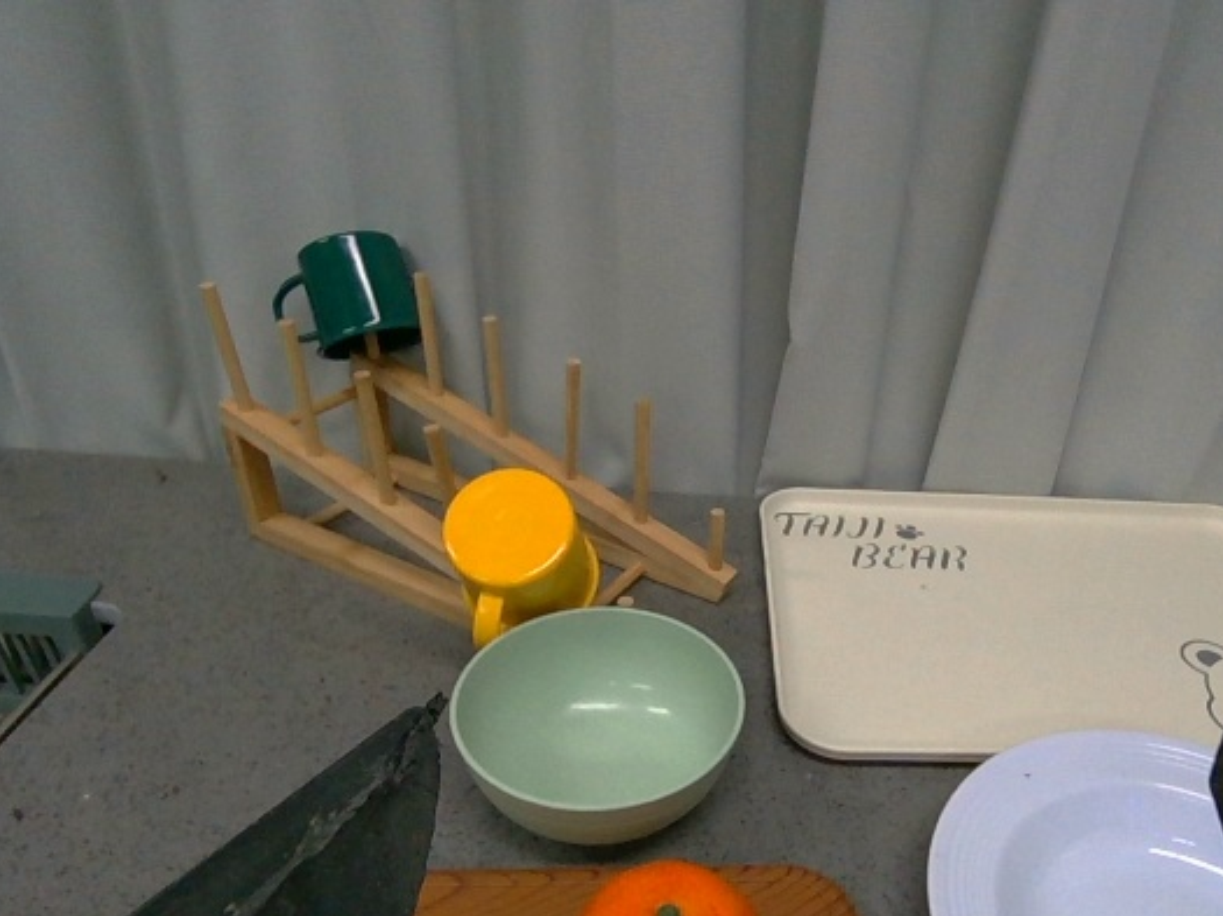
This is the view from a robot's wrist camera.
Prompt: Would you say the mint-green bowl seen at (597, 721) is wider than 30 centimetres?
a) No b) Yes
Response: a

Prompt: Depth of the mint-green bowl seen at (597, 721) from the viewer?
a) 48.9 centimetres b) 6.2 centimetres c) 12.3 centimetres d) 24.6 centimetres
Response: a

